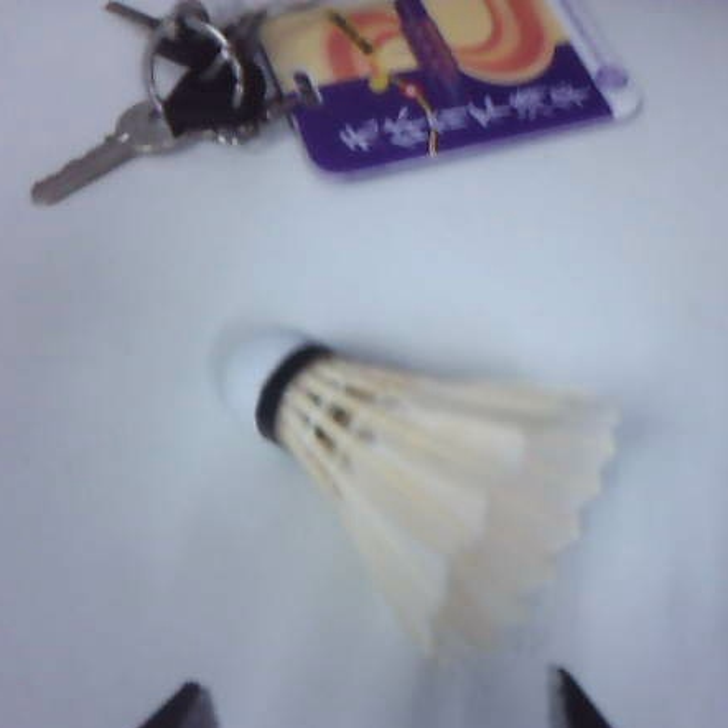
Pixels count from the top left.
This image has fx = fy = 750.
Q1. my fingertips and the card tag at (407, 74): how far apart (millimeters)? Just the number.
A1. 196

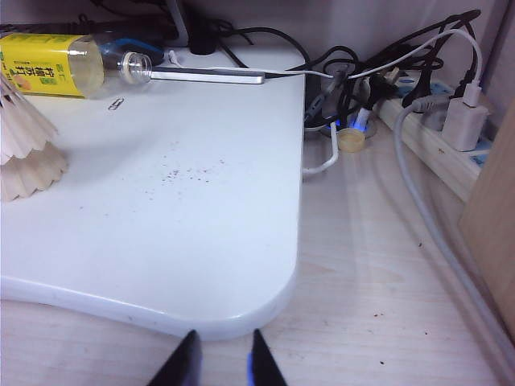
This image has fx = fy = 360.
Q2. my fingertips and the power strip at (455, 163): how far apart (millimeters)? Just the number.
A2. 322

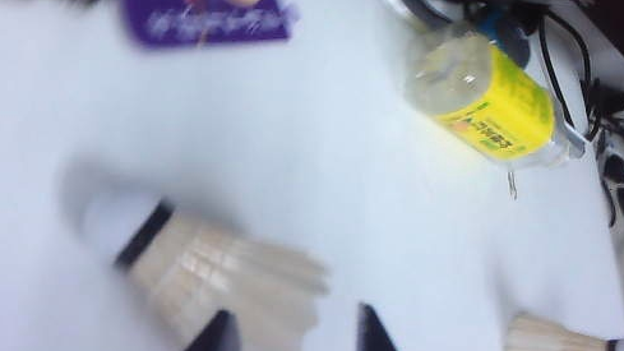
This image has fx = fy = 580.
Q3. my fingertips and the yellow-labelled bottle at (491, 98): how far apart (millimeters)? Just the number.
A3. 298

